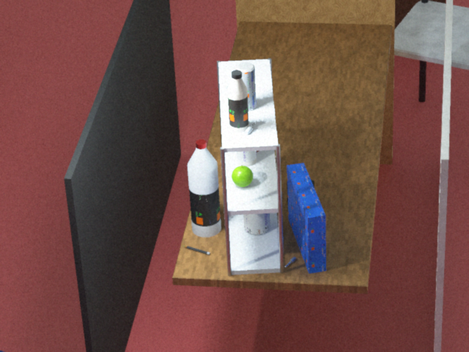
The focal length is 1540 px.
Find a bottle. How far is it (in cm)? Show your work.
Position in the image: (237, 103)
Edges: (236, 69), (239, 132)
Apparent size = sqrt((239 - 236)**2 + (132 - 69)**2) = 63 px
Real size ~ 18.2 cm
Distance from the camera = focal length * real size / apparent size = 1540 * 18.2 / 63 = 444.9 cm
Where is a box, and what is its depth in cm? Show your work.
Position in the image: (306, 218)
Edges: (300, 164), (313, 272)
Apparent size = sqrt((313 - 300)**2 + (272 - 164)**2) = 109 px
Real size ~ 33.3 cm
Distance from the camera = focal length * real size / apparent size = 1540 * 33.3 / 109 = 470.5 cm
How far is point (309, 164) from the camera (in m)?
4.92
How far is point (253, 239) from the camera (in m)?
4.58
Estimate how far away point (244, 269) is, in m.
4.46
